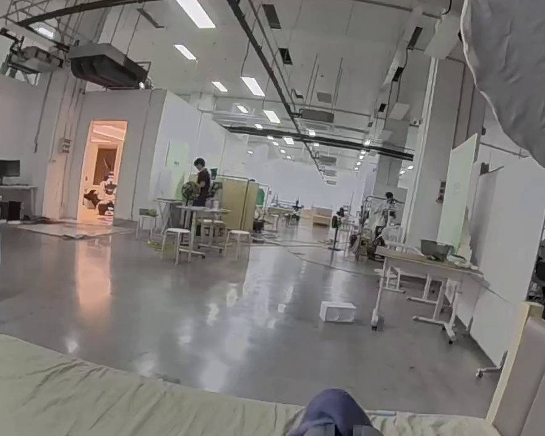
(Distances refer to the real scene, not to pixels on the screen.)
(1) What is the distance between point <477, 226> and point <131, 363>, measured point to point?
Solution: Approximately 3.51 m.
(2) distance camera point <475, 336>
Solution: Approximately 2.76 m.
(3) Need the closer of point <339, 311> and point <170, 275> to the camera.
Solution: Point <339, 311>.
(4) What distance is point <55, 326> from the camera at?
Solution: Approximately 2.31 m.
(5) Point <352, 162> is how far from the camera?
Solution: Approximately 7.11 m.
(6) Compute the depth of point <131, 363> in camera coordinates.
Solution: Approximately 1.95 m.
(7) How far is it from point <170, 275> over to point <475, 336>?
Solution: Approximately 3.52 m.
